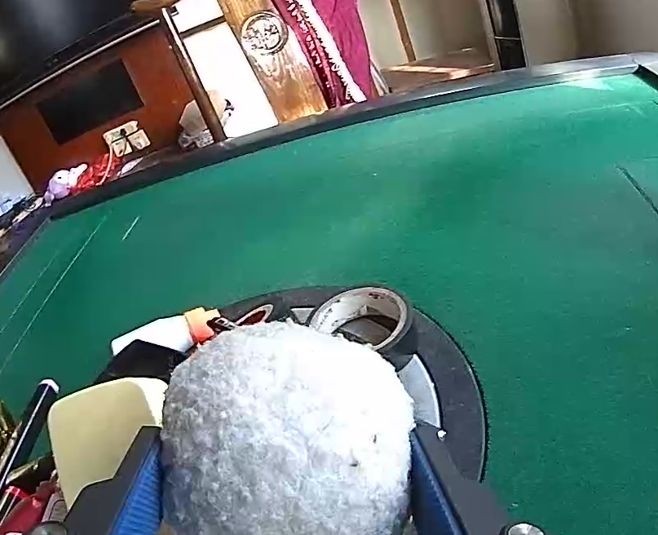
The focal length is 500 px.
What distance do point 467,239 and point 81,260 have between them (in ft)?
1.261

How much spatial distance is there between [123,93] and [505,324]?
2.138m

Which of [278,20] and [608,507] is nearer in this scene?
[608,507]

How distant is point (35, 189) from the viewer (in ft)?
7.282

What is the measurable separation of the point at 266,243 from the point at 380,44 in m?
1.685

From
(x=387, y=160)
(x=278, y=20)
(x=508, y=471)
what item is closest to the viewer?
(x=508, y=471)

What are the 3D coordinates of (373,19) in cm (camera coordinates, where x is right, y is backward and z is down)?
(18.6, -176.8, -95.2)

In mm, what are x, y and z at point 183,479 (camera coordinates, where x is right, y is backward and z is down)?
(-28, -89, 41)

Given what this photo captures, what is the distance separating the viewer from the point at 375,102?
555mm

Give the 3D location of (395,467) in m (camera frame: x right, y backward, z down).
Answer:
(0.014, -0.094, 0.039)

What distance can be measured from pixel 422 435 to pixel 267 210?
1.149 ft

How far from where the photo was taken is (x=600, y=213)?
29.5 cm

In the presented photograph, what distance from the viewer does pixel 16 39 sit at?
1.701 meters

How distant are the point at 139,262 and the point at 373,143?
0.245 m

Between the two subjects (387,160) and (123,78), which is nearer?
(387,160)

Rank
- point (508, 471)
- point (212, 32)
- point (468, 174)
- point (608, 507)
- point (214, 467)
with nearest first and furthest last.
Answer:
point (214, 467) < point (608, 507) < point (508, 471) < point (468, 174) < point (212, 32)

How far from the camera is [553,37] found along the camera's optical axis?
145.7cm

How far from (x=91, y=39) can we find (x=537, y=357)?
82.71 inches

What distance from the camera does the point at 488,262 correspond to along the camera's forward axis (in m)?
0.291

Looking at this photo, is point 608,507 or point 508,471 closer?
point 608,507

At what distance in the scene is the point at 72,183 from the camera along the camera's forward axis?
2.085m

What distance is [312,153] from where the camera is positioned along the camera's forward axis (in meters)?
0.503

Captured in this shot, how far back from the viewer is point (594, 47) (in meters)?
1.469
